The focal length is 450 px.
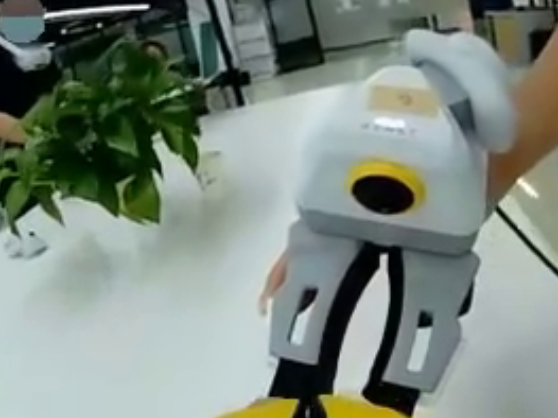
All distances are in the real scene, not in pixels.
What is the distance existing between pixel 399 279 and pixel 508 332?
250mm

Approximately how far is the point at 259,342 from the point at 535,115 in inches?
13.37

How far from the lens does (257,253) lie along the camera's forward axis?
63.6 centimetres

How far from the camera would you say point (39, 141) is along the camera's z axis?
62.6cm

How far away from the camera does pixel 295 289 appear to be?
19.4cm

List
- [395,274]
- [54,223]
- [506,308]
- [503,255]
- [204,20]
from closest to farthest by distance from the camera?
1. [395,274]
2. [506,308]
3. [503,255]
4. [54,223]
5. [204,20]

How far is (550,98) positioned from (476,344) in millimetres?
230

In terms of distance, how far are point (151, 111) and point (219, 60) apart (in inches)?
52.18

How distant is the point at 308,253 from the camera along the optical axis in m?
0.20

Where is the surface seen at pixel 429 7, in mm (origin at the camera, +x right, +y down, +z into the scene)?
(2019, -2742, 5415)

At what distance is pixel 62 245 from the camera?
0.86 m

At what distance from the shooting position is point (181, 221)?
82.4 centimetres

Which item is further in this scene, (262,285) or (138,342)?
(262,285)

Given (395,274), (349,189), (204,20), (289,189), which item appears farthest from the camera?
(204,20)

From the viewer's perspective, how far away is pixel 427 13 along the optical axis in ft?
17.87

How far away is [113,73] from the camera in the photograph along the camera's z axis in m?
0.67

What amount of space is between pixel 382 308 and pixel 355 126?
339 millimetres

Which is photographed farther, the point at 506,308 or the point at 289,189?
the point at 289,189

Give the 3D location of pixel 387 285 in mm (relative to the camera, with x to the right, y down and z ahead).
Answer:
(121, 86, 489)

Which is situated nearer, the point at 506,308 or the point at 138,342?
the point at 506,308

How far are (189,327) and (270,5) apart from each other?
5843mm

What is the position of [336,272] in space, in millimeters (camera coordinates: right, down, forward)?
(25, 28, 192)

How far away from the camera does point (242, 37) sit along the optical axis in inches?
226.68
